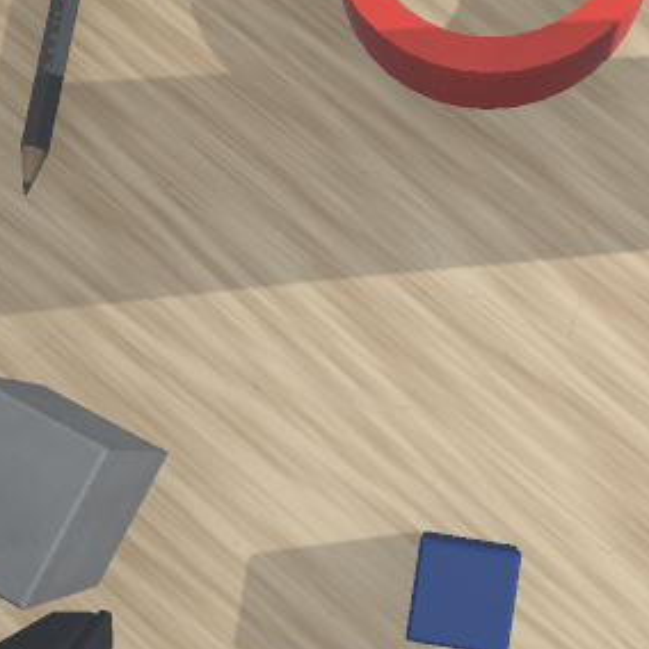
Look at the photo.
**The pencil at x=65, y=3 further away than the cube at x=21, y=490?**
yep

**Please determine how far apart the block at x=465, y=593 and the cube at x=21, y=490 are. [centimeters]**
Around 11.6 centimetres, point to point.

**what is distance of the point at x=563, y=375 to the camera
[centimeters]**
Somewhere near 23.9 centimetres.

**Not the pixel distance, the real one: how far is the point at x=547, y=337 from the pencil at x=65, y=3 in centimeters?**
Roughly 18.2 centimetres.

**quick q: the point at x=583, y=506 under 50 centimetres from the cam?**
yep

**How far away does the point at x=547, y=337 sit from the point where this was shot in centimeters?**
It's 24.2 centimetres away.

**How much distance separates the camera from the block at x=465, y=593 in centimeters?**
It's 20.8 centimetres away.

**Range to the point at x=423, y=218 in centimeters?**
25.4 centimetres or so.

